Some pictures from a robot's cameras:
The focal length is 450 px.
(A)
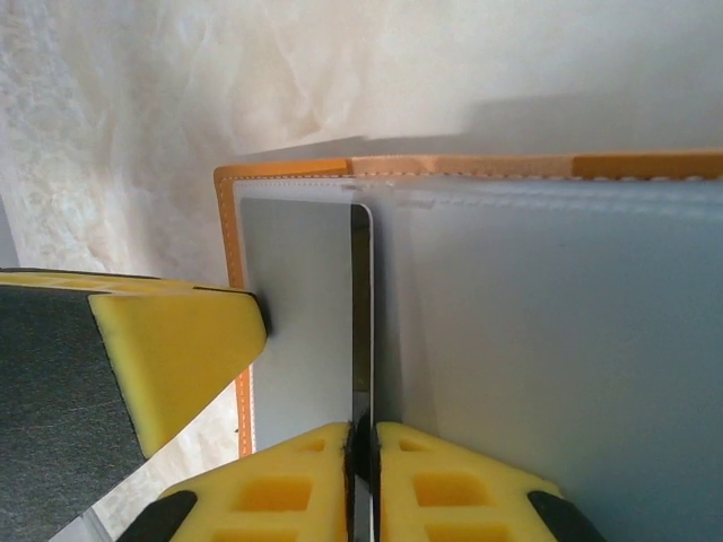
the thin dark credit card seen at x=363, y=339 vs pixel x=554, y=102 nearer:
pixel x=554, y=102
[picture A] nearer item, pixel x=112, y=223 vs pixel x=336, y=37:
pixel x=336, y=37
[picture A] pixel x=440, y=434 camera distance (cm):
8
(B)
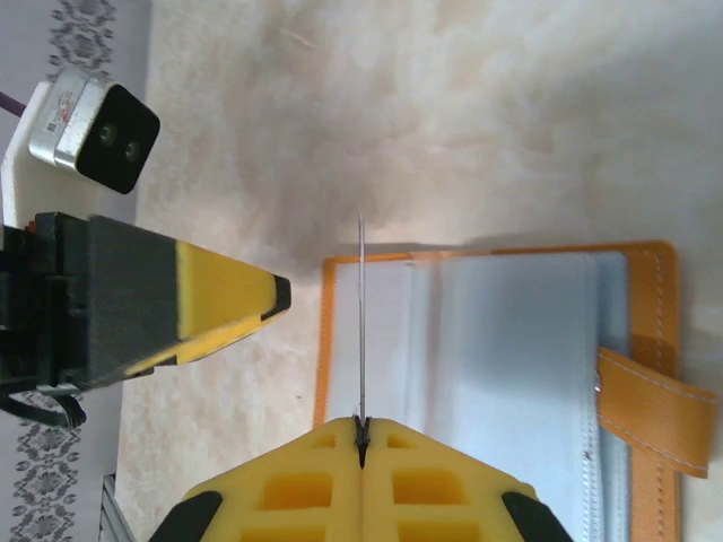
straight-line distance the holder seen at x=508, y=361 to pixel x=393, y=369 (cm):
6
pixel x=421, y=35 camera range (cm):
21
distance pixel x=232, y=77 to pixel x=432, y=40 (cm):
23
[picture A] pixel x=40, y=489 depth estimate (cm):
8
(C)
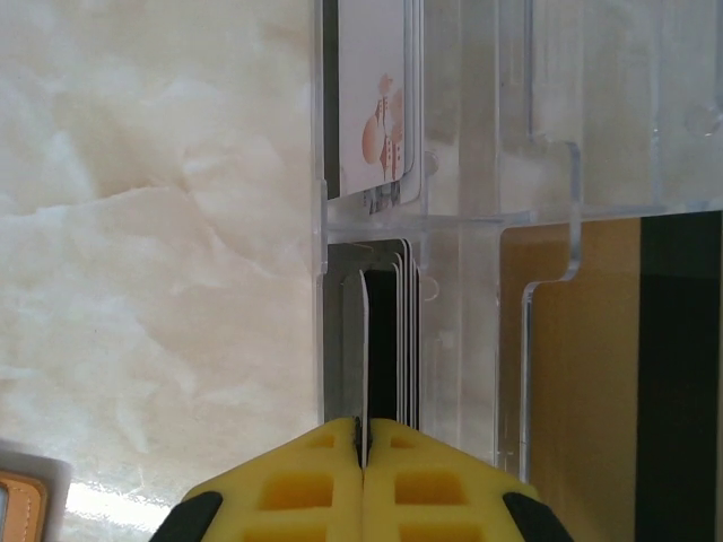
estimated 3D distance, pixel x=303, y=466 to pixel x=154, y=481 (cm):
12
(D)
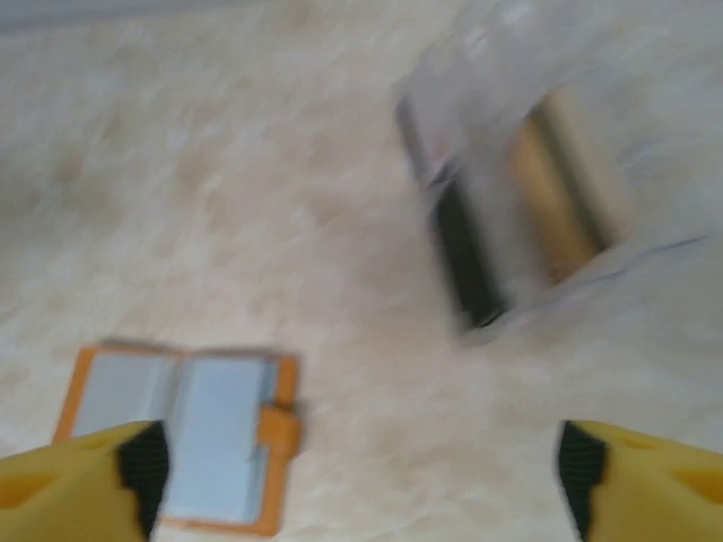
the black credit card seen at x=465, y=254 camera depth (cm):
25
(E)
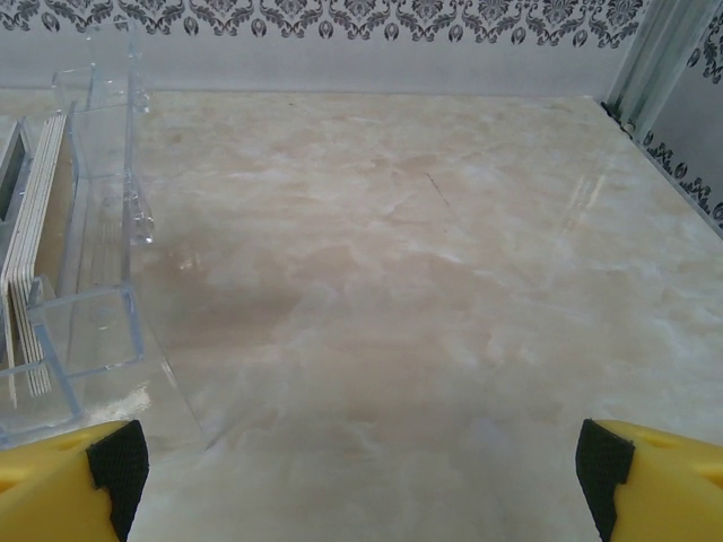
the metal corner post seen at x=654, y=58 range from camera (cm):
41
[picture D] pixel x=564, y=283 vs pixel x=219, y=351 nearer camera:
pixel x=564, y=283
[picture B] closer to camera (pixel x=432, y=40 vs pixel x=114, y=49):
pixel x=432, y=40
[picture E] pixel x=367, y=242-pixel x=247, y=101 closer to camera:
pixel x=367, y=242
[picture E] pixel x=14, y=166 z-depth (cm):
14
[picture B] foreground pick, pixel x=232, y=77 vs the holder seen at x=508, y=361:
holder seen at x=508, y=361
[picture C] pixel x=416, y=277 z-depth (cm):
10
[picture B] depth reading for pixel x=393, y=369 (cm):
19
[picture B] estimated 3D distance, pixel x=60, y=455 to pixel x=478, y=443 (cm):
66
